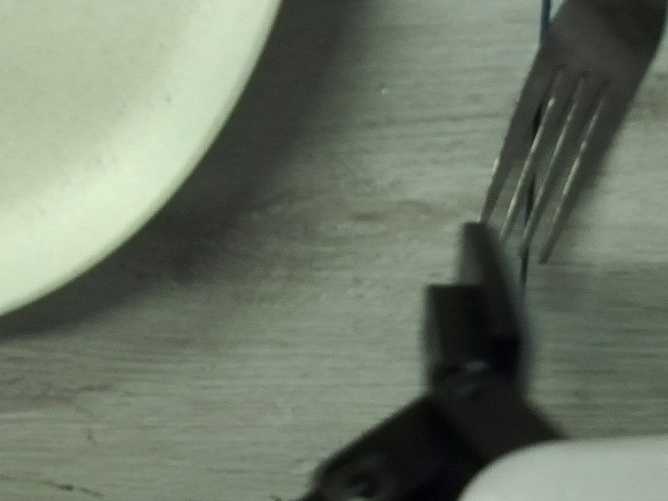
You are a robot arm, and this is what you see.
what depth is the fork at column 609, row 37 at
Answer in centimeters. 16.7 centimeters
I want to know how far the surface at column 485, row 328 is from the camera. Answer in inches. 4.7 inches
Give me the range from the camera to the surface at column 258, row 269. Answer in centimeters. 20.0 centimeters
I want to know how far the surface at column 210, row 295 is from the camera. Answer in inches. 8.0 inches
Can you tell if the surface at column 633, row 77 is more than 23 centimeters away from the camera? Nope
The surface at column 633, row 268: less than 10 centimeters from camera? Nope
